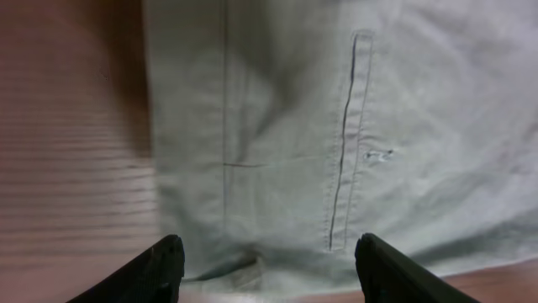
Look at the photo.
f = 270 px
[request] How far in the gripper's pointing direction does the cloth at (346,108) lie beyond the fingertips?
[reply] 9.1 cm
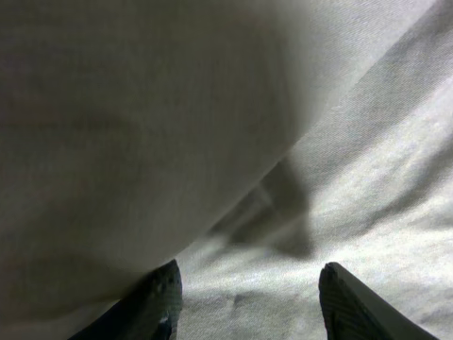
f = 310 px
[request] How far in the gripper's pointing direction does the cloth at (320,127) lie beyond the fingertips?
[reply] 3.5 cm
